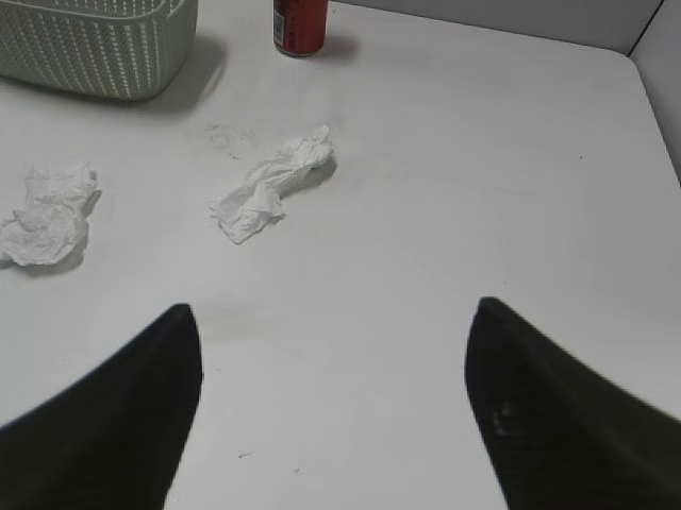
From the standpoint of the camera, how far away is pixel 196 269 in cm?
38.1

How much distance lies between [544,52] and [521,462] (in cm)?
62.8

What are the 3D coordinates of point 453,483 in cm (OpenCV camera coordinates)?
(6.5, 14.5, 30.7)

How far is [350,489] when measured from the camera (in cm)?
29.9

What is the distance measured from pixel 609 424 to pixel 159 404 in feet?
0.24

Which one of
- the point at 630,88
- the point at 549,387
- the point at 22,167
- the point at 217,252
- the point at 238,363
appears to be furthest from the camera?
the point at 630,88

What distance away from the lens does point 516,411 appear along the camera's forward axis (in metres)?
0.10

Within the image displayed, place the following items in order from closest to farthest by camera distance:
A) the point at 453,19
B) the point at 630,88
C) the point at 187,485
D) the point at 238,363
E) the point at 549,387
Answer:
the point at 549,387 → the point at 187,485 → the point at 238,363 → the point at 630,88 → the point at 453,19

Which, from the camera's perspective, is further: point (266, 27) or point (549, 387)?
point (266, 27)

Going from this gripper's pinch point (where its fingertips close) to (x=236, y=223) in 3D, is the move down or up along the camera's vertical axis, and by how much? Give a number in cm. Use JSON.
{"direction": "up", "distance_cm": 3.5}

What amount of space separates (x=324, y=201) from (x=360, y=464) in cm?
21.0

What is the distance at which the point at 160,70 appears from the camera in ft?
1.53

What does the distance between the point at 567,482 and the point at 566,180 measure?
45.3 centimetres

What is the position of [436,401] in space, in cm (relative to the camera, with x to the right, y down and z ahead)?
(6.0, 10.7, 33.7)

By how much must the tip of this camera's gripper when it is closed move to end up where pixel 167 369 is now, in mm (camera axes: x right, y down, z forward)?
(-32, 0, -22)

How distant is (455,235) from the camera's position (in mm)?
429

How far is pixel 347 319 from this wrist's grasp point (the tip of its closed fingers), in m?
0.25

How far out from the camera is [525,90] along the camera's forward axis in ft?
1.87

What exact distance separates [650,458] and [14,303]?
383mm

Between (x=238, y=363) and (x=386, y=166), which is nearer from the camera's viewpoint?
(x=238, y=363)

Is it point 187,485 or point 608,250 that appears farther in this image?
point 608,250

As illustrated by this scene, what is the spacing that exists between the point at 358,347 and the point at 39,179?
28.1cm

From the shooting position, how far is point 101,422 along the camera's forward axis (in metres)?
0.07

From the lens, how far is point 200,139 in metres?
0.47

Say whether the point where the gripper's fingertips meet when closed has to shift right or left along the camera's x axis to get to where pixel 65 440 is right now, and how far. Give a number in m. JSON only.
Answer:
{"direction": "left", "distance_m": 0.035}

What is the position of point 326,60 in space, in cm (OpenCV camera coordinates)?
(-1.8, -19.1, 56.9)

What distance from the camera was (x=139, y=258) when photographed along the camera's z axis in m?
0.38
